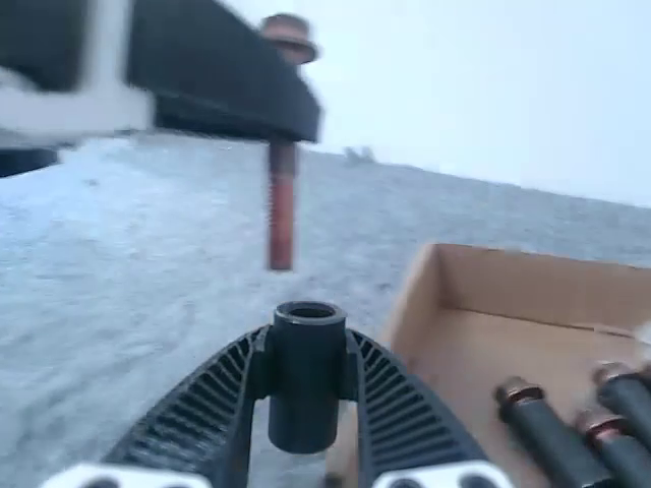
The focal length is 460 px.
The 3D distance between the point at (460, 92) and the black sleeve seen at (305, 371) comes to 34.9 cm.
In the depth comparison of the point at (188, 456) and the black sleeve seen at (305, 371), the closer one is the point at (188, 456).
As far as I can tell, the point at (436, 432) is 8.6 cm from the camera.
Of the point at (475, 220) and the point at (482, 472), the one nearer the lens is the point at (482, 472).
In camera coordinates, the point at (312, 259) has a depth of 30.0 cm.
From the lens, the point at (460, 92) is about 39.9 cm away.
